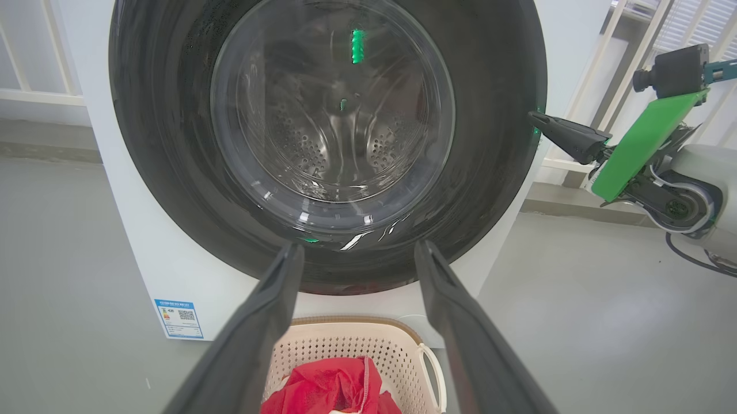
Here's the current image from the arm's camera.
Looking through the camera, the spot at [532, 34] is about 273mm away.
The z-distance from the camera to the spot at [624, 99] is 1340mm.
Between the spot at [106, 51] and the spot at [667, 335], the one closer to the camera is the spot at [106, 51].
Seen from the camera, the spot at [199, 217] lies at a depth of 373mm.
